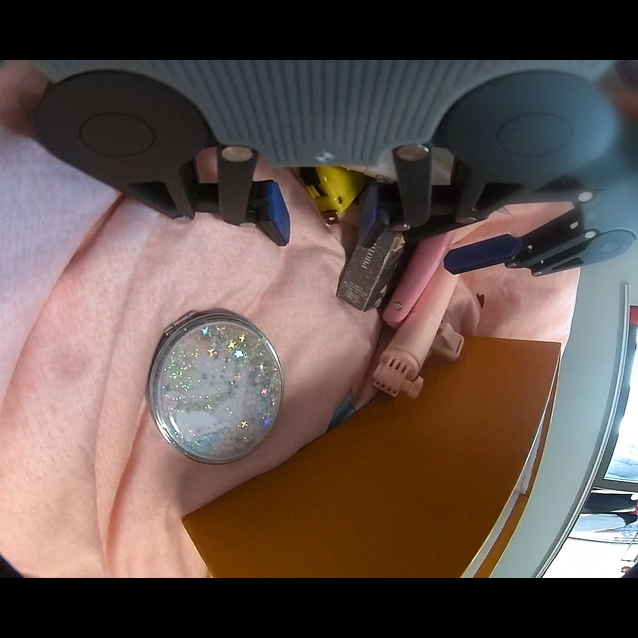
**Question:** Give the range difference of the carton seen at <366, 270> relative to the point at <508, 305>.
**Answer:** approx. -10.6 centimetres

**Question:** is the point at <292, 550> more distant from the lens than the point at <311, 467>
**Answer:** no

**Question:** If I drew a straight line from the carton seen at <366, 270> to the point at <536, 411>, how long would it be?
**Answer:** approx. 13.8 centimetres

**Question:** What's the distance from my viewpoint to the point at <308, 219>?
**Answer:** approx. 16.0 centimetres

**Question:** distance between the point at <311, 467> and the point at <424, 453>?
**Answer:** approx. 6.2 centimetres

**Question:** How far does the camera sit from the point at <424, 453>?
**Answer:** approx. 14.0 centimetres

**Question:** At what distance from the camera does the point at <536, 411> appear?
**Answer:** approx. 13.8 centimetres

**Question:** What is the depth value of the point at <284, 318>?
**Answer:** approx. 15.6 centimetres

